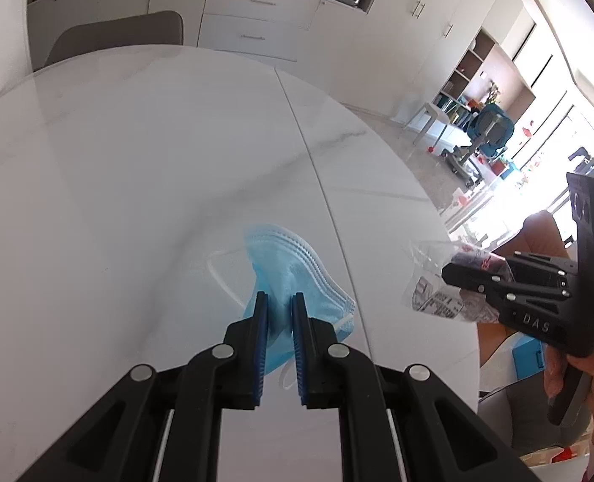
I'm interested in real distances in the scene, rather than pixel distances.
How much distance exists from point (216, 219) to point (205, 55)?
0.514 meters

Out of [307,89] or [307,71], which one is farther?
[307,71]

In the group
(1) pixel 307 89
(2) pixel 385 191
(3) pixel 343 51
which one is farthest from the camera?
(3) pixel 343 51

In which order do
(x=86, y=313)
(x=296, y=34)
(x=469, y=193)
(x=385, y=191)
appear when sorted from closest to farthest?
1. (x=86, y=313)
2. (x=385, y=191)
3. (x=296, y=34)
4. (x=469, y=193)

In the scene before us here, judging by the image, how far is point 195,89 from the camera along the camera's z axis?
399mm

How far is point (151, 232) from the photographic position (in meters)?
0.238

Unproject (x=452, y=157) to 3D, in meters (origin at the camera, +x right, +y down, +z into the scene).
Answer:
(1.706, -0.897, 2.350)

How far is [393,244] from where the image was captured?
34.7 cm

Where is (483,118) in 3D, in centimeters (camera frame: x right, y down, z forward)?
(190.8, -122.3, 189.6)

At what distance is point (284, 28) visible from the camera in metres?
1.393

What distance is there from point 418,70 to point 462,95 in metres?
0.888

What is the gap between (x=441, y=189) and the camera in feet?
6.755

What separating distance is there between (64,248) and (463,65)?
3203mm

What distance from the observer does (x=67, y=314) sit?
6.45 inches

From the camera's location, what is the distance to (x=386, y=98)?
6.940ft

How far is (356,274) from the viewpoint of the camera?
299mm

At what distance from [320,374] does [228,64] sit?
647mm

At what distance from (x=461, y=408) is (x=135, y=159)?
374mm

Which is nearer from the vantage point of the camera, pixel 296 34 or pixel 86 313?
pixel 86 313

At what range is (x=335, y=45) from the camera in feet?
5.195

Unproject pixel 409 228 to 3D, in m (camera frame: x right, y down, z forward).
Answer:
(0.175, -0.020, 0.379)

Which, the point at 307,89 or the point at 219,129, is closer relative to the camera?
the point at 219,129

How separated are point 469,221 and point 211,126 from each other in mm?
2434
